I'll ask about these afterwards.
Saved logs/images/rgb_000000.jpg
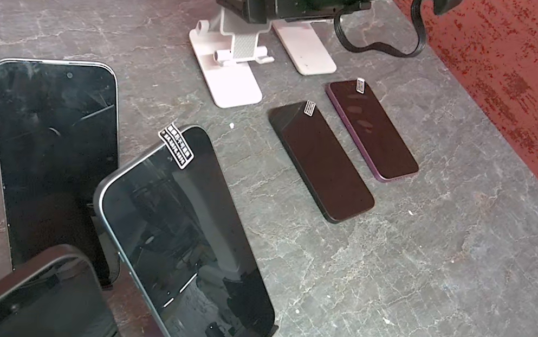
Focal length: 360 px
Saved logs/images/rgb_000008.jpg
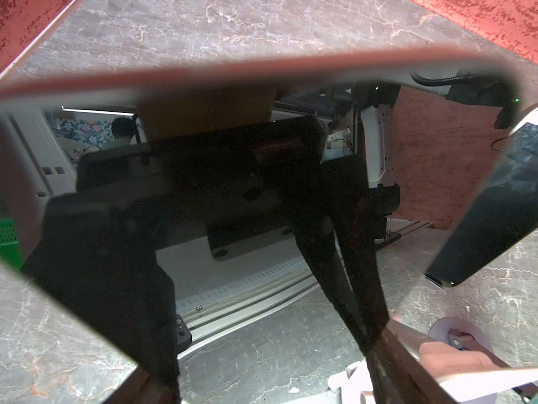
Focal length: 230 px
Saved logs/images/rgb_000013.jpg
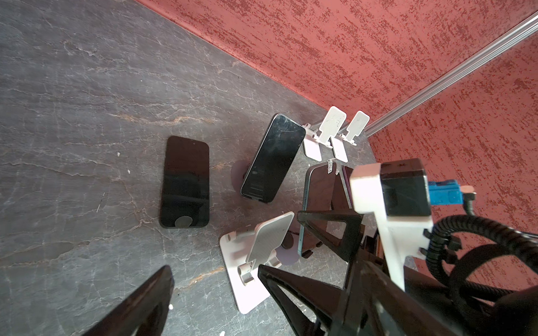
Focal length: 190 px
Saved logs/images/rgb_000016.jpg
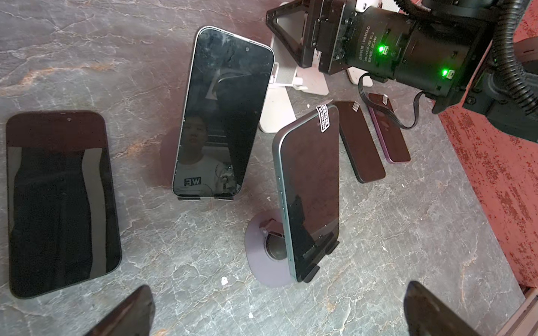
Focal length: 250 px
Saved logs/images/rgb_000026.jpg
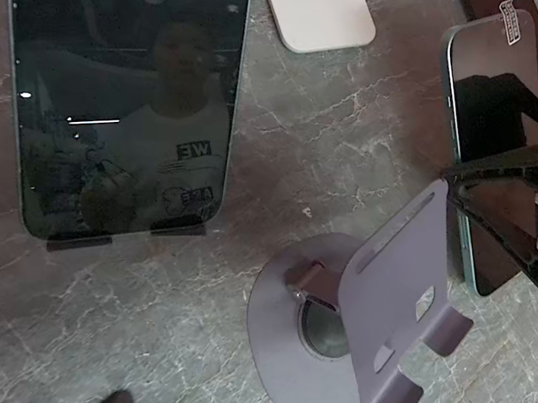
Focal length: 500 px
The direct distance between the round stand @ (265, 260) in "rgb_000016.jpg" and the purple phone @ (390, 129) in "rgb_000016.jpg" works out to 36.8 cm.
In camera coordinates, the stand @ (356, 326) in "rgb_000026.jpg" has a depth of 17.5 cm.
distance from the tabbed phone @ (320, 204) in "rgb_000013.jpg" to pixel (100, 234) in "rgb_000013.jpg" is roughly 30.1 cm
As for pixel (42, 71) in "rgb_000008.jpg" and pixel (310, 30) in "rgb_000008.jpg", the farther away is pixel (310, 30) in "rgb_000008.jpg".
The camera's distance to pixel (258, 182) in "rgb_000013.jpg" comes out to 33.5 cm.
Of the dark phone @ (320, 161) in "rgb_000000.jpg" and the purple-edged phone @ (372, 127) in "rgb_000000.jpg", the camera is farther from the purple-edged phone.
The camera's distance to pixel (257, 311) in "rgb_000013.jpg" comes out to 29.8 cm.
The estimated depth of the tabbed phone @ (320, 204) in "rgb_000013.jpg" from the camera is 30.5 cm.
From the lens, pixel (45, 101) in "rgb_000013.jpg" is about 25.6 cm away.
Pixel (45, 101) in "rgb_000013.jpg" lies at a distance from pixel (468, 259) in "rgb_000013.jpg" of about 46.9 cm.
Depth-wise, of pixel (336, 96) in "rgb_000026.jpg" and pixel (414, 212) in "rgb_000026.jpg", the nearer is pixel (414, 212) in "rgb_000026.jpg".
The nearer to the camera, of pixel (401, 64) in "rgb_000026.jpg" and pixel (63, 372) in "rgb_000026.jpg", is pixel (63, 372) in "rgb_000026.jpg".
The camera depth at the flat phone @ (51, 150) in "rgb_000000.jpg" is 20.7 cm.
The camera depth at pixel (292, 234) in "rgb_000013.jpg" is 40.0 cm.
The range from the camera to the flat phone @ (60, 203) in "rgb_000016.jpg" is 22.9 cm.
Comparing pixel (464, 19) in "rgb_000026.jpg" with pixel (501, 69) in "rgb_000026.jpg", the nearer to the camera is pixel (501, 69) in "rgb_000026.jpg".
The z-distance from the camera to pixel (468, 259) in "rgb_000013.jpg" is 11.8 cm.
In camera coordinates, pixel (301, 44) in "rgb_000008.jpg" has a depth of 31.1 cm.
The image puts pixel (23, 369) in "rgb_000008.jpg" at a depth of 18.3 cm.
